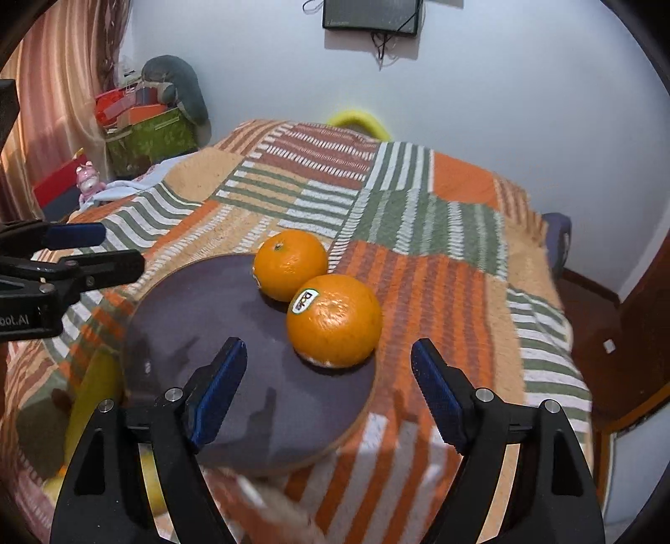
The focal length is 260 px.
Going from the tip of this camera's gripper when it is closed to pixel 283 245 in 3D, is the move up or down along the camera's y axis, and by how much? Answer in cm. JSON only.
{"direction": "up", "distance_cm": 6.2}

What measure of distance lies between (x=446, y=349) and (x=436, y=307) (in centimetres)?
4.5

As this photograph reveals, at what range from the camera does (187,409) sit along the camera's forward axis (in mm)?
64

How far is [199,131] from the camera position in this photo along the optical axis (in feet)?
4.207

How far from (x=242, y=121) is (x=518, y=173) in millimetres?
1451

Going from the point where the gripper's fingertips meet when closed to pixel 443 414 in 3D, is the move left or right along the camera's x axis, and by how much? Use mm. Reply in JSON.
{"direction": "right", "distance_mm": 39}

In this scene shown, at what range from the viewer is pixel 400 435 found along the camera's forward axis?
14.7 centimetres

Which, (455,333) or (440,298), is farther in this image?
(440,298)

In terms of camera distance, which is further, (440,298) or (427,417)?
(440,298)

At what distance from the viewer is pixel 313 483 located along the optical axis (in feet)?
0.401

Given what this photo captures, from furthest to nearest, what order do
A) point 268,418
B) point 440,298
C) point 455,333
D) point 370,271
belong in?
1. point 370,271
2. point 440,298
3. point 455,333
4. point 268,418

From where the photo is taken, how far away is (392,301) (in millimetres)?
231

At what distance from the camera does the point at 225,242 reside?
0.288m

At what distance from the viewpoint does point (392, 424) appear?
0.153 m

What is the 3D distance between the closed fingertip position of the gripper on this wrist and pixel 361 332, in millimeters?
36

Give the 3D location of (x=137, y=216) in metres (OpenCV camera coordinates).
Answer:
(-0.258, -0.082, 0.274)

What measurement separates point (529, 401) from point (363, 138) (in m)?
0.509

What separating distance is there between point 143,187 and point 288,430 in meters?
0.683

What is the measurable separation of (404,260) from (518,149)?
3.664 feet

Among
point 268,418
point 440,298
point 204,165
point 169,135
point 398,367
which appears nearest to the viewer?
point 268,418

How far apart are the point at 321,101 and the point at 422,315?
1.179m

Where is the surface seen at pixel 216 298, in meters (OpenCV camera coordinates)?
(-0.096, 0.018, 0.210)

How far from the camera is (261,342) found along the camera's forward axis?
7.61 inches

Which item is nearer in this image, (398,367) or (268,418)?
(268,418)

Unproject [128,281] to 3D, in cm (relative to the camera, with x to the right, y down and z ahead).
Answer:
(-10.8, 0.2, 11.0)

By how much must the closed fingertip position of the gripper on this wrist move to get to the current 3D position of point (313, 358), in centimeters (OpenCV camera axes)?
(-1.1, 1.6, 3.4)

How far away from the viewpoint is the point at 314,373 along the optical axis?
17.8 cm
